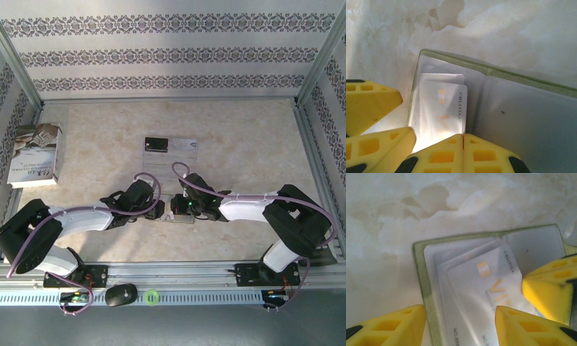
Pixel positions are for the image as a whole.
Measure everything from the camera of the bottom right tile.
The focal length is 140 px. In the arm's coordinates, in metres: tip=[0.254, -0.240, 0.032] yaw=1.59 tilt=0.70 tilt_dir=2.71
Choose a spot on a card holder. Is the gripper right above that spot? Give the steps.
Card holder: pixel (537, 245)
Spot straight below the gripper: (453, 308)
Gap right in the picture ~ 0.090 m
Gap up in the picture ~ 0.058 m
Picture right, in the arm's axes = (cos(yaw), sin(yaw)) = (cos(1.59), sin(1.59)) = (-0.019, 1.000)
Picture up, in the arm's axes = (-sin(yaw), cos(yaw)) = (-1.000, -0.019)
Move = gap right * picture right + gap up * picture up = 0.090 * (-0.019, 1.000) + 0.058 * (-1.000, -0.019) = (-0.060, 0.089) m
Target = tip + move = (0.254, -0.240) + (-0.060, 0.089) = (0.194, -0.151) m
Distance to move = sqrt((-0.060)**2 + 0.089**2) = 0.107 m
Lined up (within 0.02 m)? 0.107 >= 0.02, so no
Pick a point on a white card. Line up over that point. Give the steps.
White card: pixel (483, 281)
Spot straight below the gripper: (453, 308)
Gap right in the picture ~ 0.022 m
Gap up in the picture ~ 0.021 m
Picture right, in the arm's axes = (cos(yaw), sin(yaw)) = (cos(1.59), sin(1.59)) = (-0.019, 1.000)
Picture up, in the arm's axes = (-sin(yaw), cos(yaw)) = (-1.000, -0.019)
Move = gap right * picture right + gap up * picture up = 0.022 * (-0.019, 1.000) + 0.021 * (-1.000, -0.019) = (-0.021, 0.022) m
Target = tip + move = (0.254, -0.240) + (-0.021, 0.022) = (0.233, -0.218) m
Distance to move = sqrt((-0.021)**2 + 0.022**2) = 0.030 m
Lined up before the move (within 0.02 m)? 0.030 >= 0.02, so no
